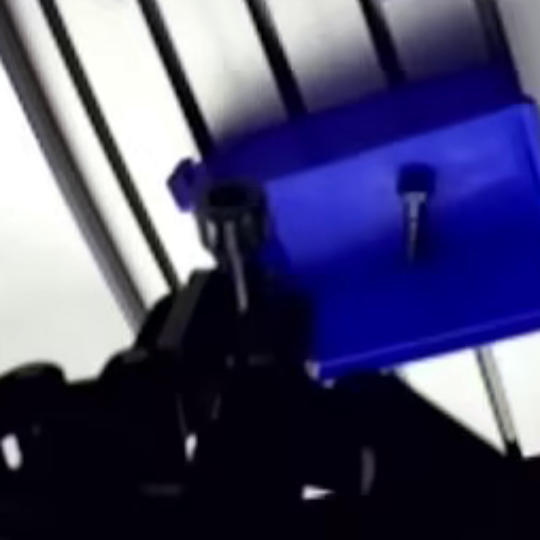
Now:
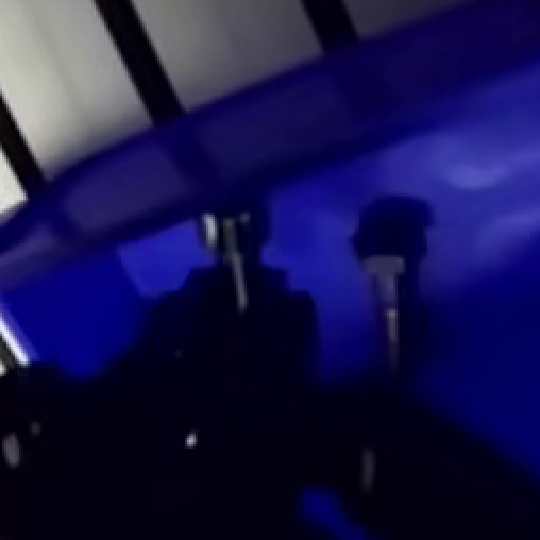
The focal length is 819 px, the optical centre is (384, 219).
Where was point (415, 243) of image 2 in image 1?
[429, 186]
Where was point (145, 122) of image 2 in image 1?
[283, 114]
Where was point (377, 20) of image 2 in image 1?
[417, 70]
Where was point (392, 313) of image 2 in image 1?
[414, 224]
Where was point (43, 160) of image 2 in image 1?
[213, 131]
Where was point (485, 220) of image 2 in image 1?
[464, 180]
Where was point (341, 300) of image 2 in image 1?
[383, 222]
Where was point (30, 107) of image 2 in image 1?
[214, 107]
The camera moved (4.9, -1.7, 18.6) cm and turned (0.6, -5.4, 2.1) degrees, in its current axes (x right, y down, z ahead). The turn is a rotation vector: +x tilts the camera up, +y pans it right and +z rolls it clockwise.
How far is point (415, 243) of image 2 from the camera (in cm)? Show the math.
Match in image 1: (429, 186)
Lens distortion: small
Without the rotation = (429, 186) rotated by (-0.6, 5.4, -2.1) degrees = (506, 191)
Parallax in x = 506 − 415 = 91 px
Pixels from centre = 506 − 384 = 122 px
Depth = (focal length × move right − pixels from centre × move ahead) / parallax = (819 × 4.9 − 122 × 18.6) / 91 = (4013.1 − 2269.2) / 91 = 1743.9 / 91 = 19.2 cm
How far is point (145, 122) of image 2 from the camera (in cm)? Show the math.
Match in image 1: (283, 114)
Lens distortion: too large to triangulate
Depth by eye ≈ 20.5 cm
